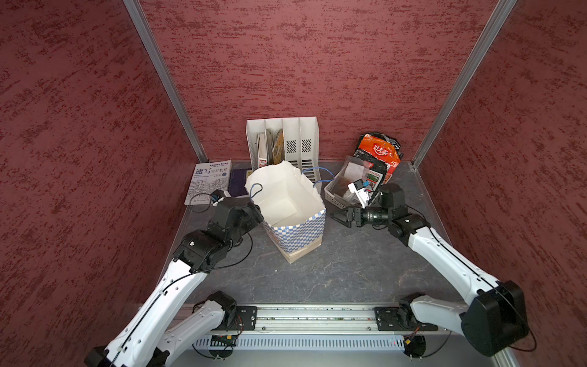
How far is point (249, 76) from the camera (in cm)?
90.5
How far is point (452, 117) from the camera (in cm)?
98.0
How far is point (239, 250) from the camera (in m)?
0.91
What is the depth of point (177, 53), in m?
0.84
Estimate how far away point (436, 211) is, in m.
1.09
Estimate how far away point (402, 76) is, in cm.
90.4
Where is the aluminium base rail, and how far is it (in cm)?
(269, 319), 76.6 cm
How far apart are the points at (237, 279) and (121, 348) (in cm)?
47.5
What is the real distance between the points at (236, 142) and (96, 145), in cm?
61.9
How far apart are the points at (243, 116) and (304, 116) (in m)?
0.29
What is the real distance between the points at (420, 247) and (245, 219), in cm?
46.0
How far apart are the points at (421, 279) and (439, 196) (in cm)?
43.3
